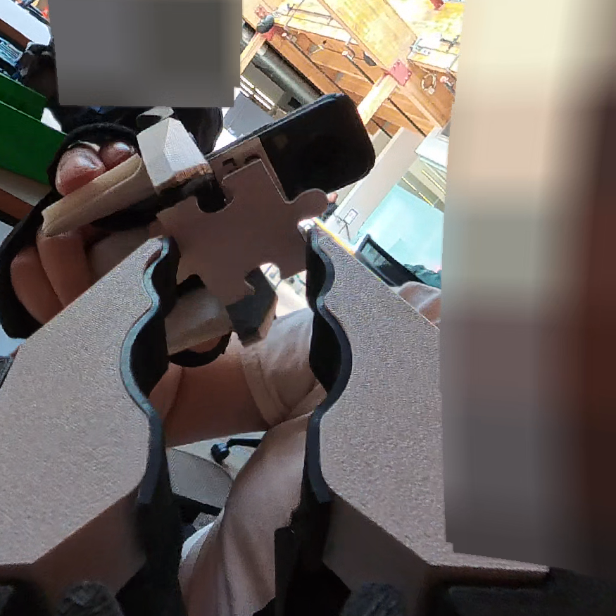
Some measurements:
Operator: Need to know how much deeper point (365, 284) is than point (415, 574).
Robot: approx. 4.8 cm
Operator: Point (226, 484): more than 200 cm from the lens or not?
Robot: no
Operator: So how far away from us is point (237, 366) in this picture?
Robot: approx. 51.1 cm
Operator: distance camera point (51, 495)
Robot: approx. 6.9 cm
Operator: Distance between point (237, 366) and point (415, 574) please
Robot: approx. 45.2 cm
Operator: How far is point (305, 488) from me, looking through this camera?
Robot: approx. 8.4 cm
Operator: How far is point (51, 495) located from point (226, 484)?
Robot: approx. 77.9 cm
